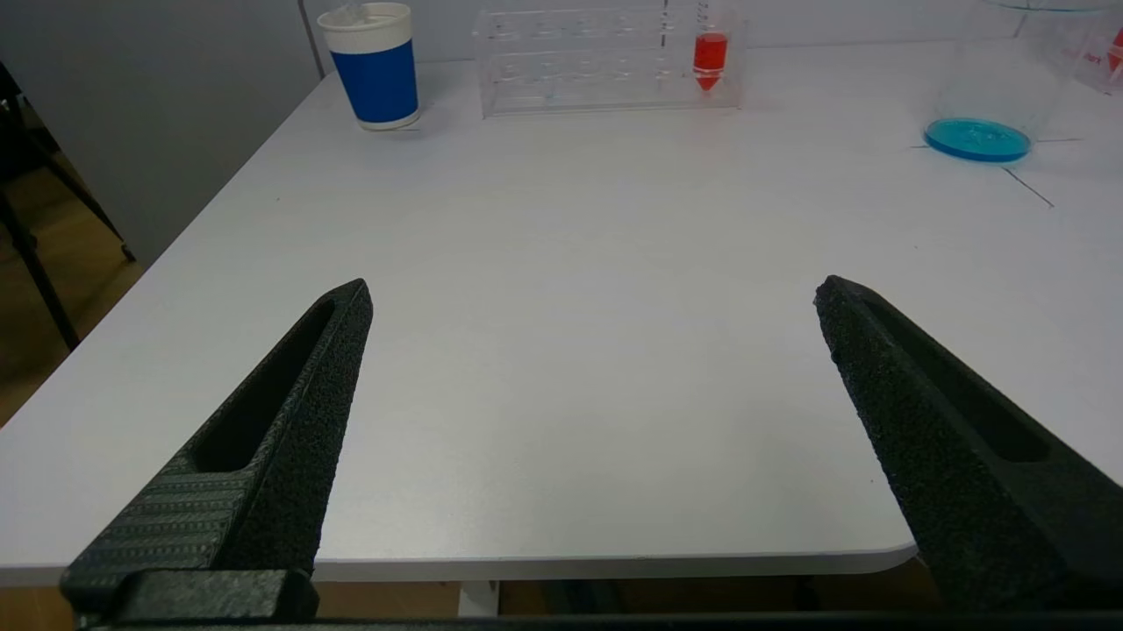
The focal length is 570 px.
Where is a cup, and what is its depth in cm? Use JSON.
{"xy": [368, 29], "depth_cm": 46.1}
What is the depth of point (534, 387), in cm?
27.7
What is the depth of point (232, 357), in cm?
30.5
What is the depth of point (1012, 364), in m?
0.27
